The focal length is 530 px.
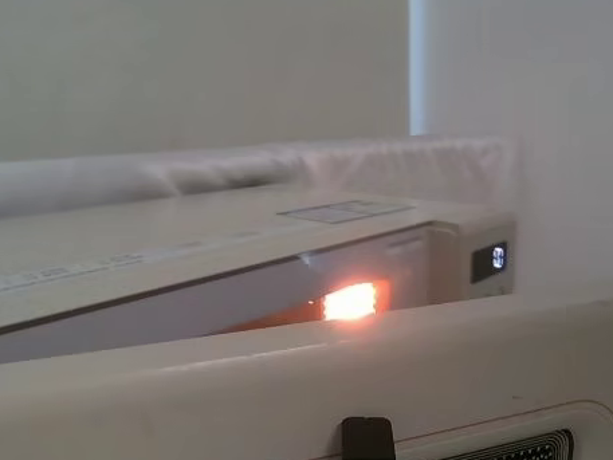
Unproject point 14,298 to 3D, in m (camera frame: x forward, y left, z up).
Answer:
(0.219, 0.118, -0.028)

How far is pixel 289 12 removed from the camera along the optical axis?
2.594ft

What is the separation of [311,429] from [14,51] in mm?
530

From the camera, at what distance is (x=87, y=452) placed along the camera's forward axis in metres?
0.153

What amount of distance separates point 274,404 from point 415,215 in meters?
0.242

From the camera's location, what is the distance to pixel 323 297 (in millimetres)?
300

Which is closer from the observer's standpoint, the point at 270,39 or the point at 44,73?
the point at 44,73

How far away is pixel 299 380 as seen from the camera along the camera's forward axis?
16.3 cm

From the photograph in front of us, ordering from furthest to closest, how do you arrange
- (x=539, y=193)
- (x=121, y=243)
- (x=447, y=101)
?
(x=447, y=101) > (x=539, y=193) > (x=121, y=243)

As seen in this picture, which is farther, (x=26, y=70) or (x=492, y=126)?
(x=492, y=126)

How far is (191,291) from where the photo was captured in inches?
9.29

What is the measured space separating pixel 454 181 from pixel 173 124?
0.466 m

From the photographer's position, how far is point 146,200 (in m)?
0.525

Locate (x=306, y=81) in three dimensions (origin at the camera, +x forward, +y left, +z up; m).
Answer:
(0.832, -0.001, 0.231)

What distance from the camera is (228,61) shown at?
0.722 metres

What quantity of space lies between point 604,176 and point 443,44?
0.392 meters

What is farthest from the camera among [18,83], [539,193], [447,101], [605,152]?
[447,101]

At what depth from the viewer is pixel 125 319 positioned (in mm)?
215

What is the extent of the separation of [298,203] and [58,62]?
314 mm

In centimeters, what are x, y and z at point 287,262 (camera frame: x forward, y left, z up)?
(27.4, 0.9, -1.7)

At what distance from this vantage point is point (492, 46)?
0.965 m

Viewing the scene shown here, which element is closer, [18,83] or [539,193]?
[18,83]

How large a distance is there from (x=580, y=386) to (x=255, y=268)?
0.150 meters
